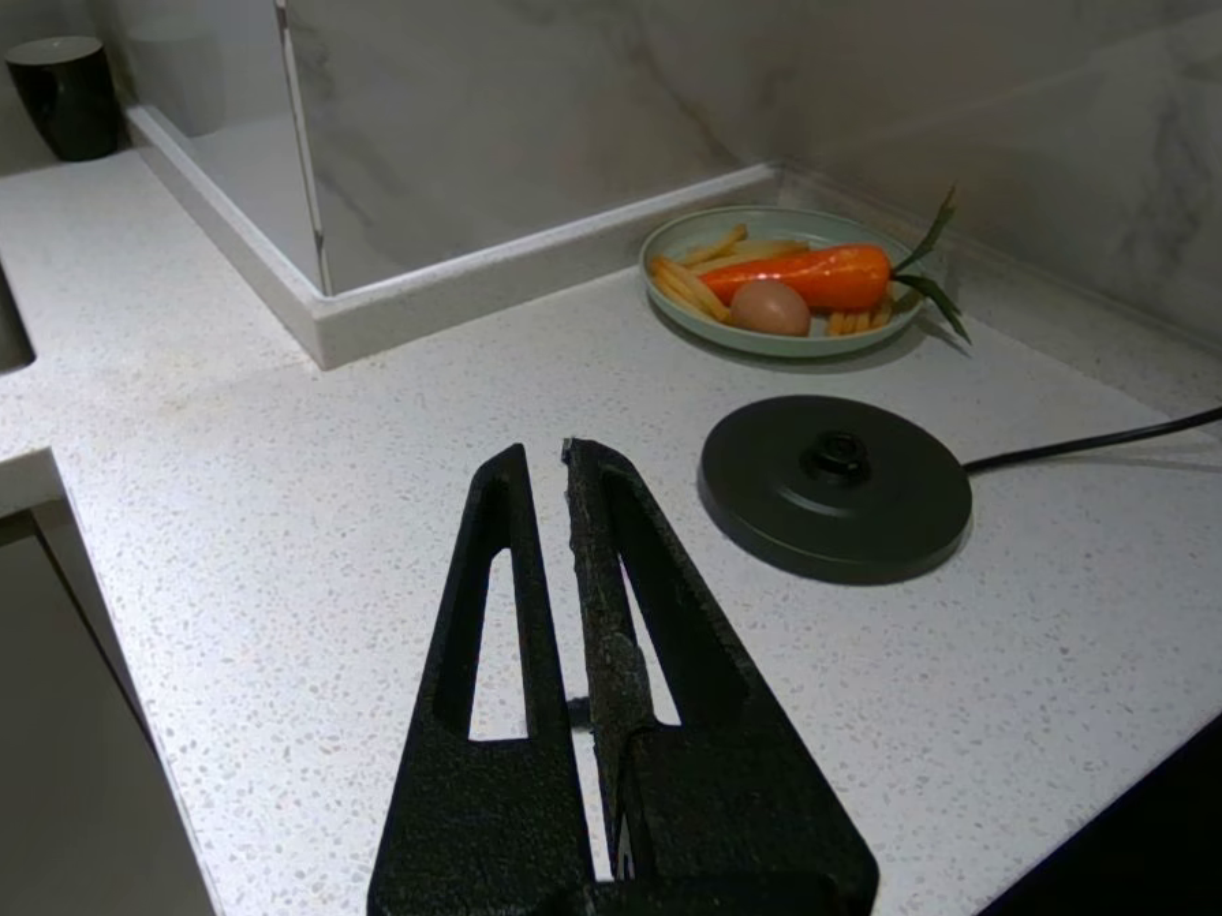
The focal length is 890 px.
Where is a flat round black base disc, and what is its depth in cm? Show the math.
Pixel: (833, 488)
Edge pixels: (697, 468), (972, 513)
Size in the image = sqrt((972 - 697)**2 + (513 - 468)**2) = 279 px
True size ~ 13.6 cm
Distance = focal length * true size / size in the image = 890 * 13.6 / 279 = 43.4 cm
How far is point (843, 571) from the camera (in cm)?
42.2
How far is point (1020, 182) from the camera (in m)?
0.545
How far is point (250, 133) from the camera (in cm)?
57.1
